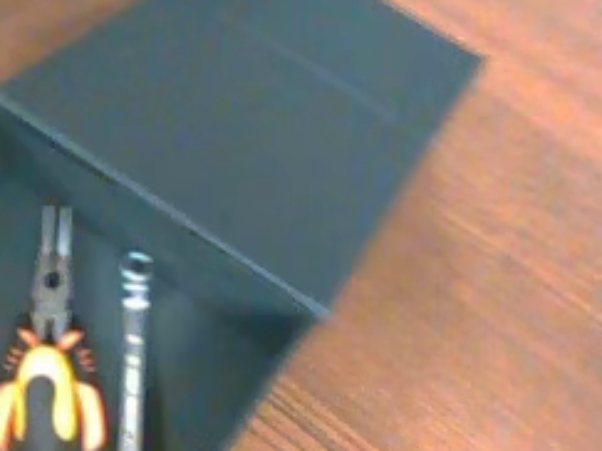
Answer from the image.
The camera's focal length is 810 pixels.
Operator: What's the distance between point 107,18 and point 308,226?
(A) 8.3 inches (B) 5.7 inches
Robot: (A) 8.3 inches
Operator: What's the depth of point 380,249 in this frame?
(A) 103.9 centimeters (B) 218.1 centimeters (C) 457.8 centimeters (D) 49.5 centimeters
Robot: (D) 49.5 centimeters
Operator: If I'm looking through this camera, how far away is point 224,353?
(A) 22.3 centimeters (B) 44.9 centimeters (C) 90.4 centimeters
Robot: (B) 44.9 centimeters
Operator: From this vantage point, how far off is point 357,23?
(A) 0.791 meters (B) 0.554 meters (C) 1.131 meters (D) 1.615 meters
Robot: (B) 0.554 meters
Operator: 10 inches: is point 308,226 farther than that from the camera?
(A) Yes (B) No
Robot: (A) Yes
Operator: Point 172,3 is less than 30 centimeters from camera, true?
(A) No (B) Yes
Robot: (A) No
